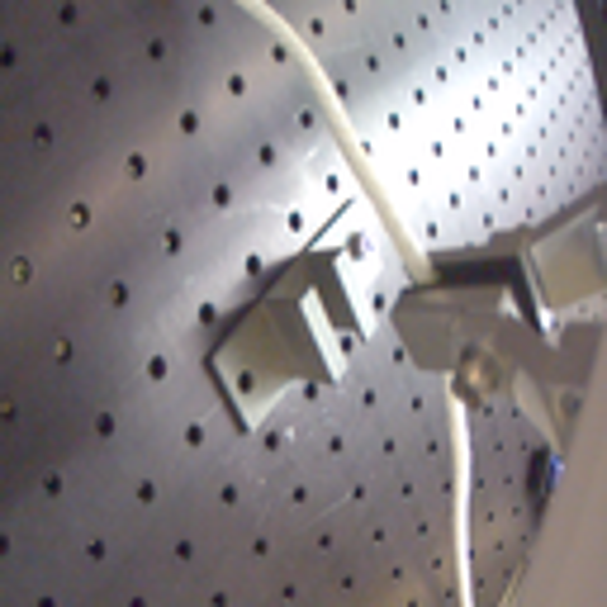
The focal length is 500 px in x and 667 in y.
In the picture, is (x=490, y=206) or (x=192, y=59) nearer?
(x=192, y=59)

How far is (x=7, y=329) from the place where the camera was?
0.141 metres

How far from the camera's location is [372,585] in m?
0.238

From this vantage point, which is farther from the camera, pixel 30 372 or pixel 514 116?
pixel 514 116

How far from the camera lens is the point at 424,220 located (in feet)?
0.823

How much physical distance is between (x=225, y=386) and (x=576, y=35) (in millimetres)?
379

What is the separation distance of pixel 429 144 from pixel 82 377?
0.188 metres

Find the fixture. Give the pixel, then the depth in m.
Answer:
(296, 334), 0.186 m

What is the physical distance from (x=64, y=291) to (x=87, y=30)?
0.224 ft

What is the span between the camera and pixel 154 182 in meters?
0.169

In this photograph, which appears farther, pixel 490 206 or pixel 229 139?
pixel 490 206

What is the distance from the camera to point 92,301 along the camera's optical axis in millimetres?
158

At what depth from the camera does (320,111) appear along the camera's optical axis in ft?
0.687

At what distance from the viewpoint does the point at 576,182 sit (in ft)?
1.186

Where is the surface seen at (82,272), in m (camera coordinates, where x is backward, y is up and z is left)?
(-0.156, 0.009, 0.075)

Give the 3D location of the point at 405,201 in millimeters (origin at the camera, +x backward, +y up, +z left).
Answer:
(-242, 39, -48)

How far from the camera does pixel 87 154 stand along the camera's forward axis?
0.155m

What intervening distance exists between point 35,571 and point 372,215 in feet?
0.589
